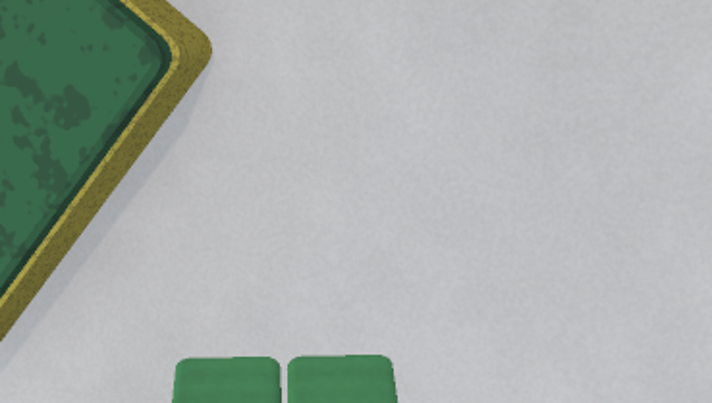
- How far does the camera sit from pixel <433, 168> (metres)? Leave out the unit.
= 0.171
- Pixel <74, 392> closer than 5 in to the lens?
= No
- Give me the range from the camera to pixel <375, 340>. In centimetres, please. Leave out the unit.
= 17.9
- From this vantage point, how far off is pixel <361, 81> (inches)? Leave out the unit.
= 6.7
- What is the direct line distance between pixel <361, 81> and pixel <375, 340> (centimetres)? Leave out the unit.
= 4.2
